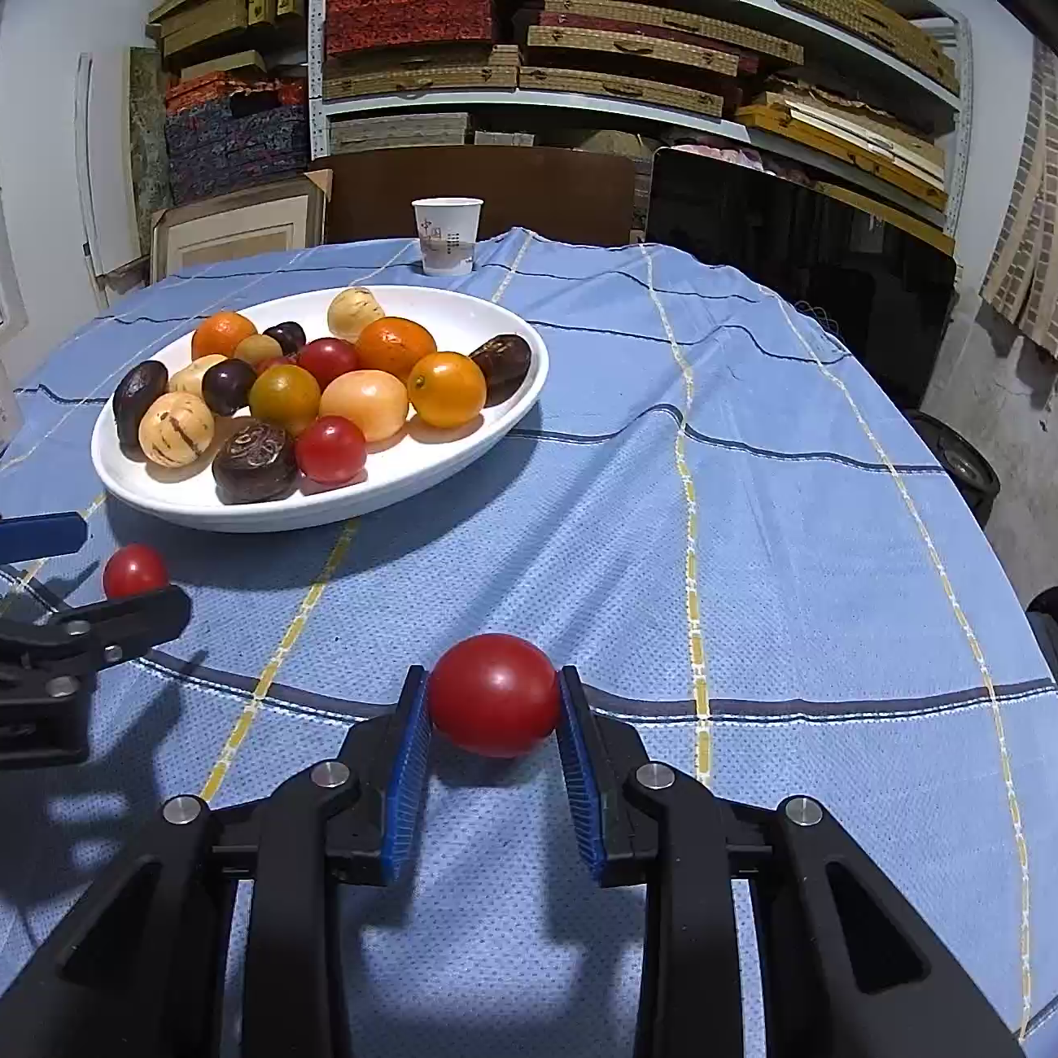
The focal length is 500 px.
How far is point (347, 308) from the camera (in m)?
0.290
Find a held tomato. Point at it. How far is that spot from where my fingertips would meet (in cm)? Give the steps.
Where the fingertips would meet: at (498, 692), depth ≈ 12.9 cm
Held tomato: at (493, 695), depth ≈ 10.7 cm
Forward = object depth - fingertip depth = 10.7 - 12.9 = -2.2 cm
Right of the fingertips ≈ -0.1 cm
Down from the fingertips ≈ -0.6 cm
Straight-line distance = √(forward² + right² + down²) = √((-2.2)² + (-0.1)² + (-0.6)²) = 2.3 cm
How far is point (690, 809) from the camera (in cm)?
6.8
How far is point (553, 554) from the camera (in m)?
0.190
